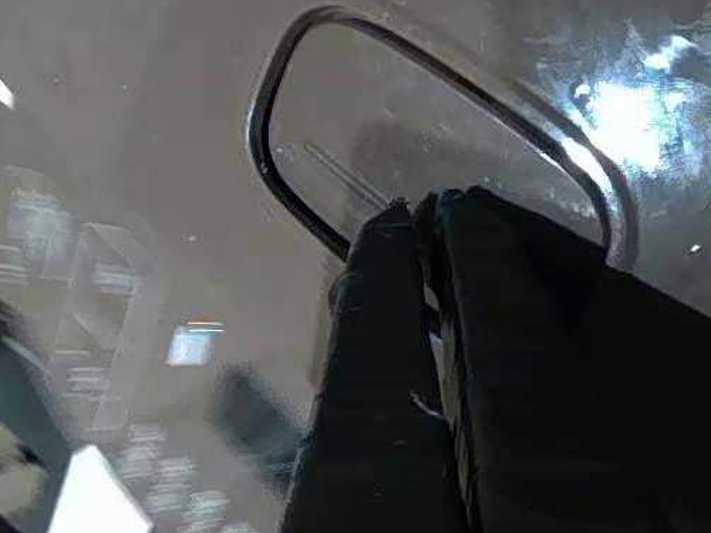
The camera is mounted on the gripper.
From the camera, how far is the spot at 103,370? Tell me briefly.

Looking through the camera, the spot at 103,370 is about 8.1 inches away.

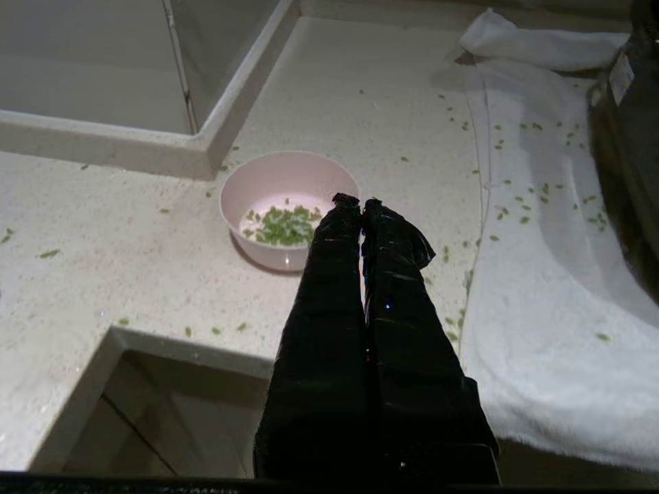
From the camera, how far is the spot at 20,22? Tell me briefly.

Looking through the camera, the spot at 20,22 is about 14.6 inches away.

